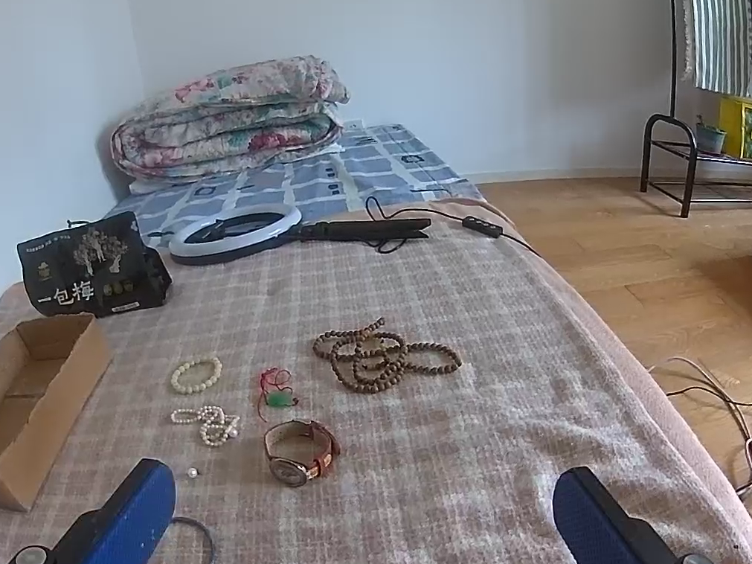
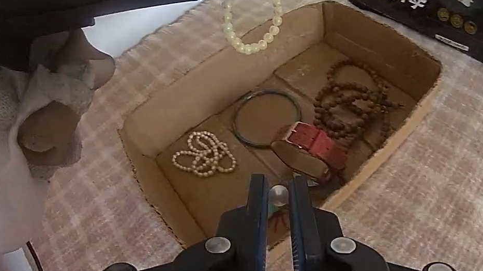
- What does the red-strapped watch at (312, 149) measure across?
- I'd say 0.052 m.
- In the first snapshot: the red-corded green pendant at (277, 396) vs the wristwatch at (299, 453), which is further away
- The red-corded green pendant is further away.
